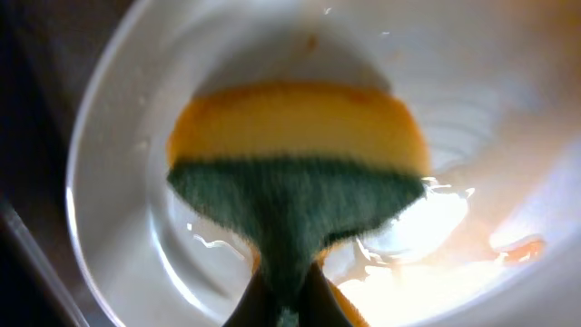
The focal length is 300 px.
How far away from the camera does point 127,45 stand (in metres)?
0.067

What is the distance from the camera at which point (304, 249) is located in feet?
0.245

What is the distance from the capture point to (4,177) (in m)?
0.079

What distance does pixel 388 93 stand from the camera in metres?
0.085

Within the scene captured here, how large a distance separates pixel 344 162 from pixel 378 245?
4.5 cm

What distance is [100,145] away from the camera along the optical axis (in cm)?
8.0

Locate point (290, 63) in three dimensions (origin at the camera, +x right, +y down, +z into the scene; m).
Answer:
(0.000, -0.027, 0.078)

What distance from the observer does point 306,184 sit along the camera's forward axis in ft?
0.254

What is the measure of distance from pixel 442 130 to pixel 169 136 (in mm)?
83

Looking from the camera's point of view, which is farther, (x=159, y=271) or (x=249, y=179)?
(x=159, y=271)

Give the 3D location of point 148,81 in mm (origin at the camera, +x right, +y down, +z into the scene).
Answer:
(-36, -21, 74)

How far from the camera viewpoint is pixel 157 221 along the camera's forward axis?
98mm

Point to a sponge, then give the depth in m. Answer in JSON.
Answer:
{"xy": [295, 173], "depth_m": 0.077}

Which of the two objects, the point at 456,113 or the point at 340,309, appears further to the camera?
the point at 456,113

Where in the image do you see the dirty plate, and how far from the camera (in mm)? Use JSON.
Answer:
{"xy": [110, 228], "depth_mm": 95}

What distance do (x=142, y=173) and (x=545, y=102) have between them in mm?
122

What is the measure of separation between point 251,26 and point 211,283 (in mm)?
91

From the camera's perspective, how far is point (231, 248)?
10.2cm

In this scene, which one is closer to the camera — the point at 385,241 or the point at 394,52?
the point at 394,52
